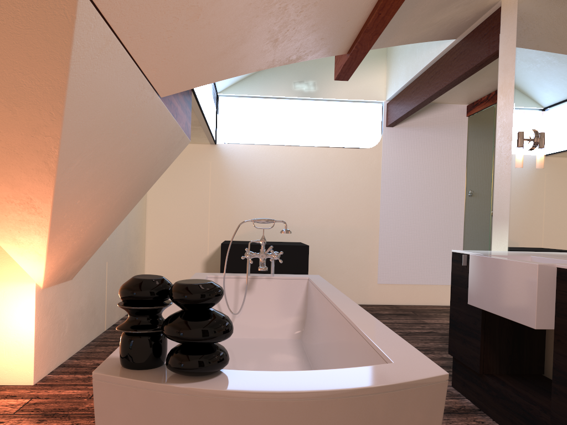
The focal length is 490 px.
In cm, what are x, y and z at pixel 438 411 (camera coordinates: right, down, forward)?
(36, 42, 115)

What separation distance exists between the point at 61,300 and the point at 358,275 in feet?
12.1

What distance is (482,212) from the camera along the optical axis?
5.64m

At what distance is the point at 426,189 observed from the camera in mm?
6075

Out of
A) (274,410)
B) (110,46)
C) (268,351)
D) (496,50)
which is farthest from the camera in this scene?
(496,50)

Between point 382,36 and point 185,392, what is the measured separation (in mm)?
2727

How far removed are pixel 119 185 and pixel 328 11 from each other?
1.43 metres

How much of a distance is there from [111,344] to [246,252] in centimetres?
168

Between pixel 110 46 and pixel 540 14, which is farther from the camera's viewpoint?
pixel 540 14

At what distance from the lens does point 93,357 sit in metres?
3.49

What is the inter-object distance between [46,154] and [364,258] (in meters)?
4.69

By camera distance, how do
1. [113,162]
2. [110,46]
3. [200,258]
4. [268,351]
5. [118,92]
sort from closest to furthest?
[110,46], [118,92], [113,162], [268,351], [200,258]

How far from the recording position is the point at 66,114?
1605 mm

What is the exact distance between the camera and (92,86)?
162 centimetres

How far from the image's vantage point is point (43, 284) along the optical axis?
2892mm

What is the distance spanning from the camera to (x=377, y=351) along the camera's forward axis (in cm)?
135

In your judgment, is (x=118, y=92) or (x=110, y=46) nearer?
(x=110, y=46)

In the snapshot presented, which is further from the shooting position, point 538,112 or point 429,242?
point 429,242

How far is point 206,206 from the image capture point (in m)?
5.89

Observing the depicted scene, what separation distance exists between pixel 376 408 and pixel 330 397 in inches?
4.7

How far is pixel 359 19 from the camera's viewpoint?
257cm

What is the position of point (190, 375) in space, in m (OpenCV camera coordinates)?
(-0.20, 0.30, 1.04)

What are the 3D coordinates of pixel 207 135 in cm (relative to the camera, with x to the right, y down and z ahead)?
(-81, -104, 527)
